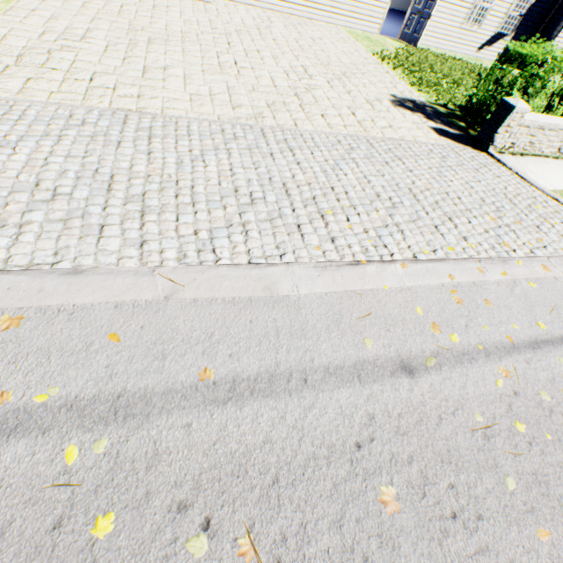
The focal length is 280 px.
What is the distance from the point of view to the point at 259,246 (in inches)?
123

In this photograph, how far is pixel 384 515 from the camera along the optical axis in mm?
1896

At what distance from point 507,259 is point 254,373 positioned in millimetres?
3927

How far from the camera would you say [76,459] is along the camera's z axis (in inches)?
68.7

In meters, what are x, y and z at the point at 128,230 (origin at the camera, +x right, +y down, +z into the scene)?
(-1.58, -0.53, 2.91)

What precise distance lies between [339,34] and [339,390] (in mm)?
13899

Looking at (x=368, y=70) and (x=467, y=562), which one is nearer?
(x=467, y=562)

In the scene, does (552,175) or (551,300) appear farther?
(552,175)

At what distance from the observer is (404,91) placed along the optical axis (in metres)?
8.16

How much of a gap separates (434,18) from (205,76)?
13152 mm

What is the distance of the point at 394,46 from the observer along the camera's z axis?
12.0 metres

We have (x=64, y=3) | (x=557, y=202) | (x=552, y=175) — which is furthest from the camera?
(x=64, y=3)

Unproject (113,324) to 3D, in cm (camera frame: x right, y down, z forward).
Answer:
(-137, 35, 230)

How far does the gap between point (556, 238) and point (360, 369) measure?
4555 millimetres

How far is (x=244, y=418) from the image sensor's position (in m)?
2.08

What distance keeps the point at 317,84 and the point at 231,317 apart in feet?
23.0

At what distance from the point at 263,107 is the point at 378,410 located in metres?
5.61

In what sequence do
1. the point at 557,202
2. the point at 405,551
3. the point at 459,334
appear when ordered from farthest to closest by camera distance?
the point at 557,202
the point at 459,334
the point at 405,551

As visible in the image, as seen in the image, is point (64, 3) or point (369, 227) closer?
point (369, 227)

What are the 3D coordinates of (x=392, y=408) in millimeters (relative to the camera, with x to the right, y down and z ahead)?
(930, 1062, 2352)

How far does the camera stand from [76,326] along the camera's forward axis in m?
2.23

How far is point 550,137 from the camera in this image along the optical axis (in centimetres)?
653

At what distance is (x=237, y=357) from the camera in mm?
2344
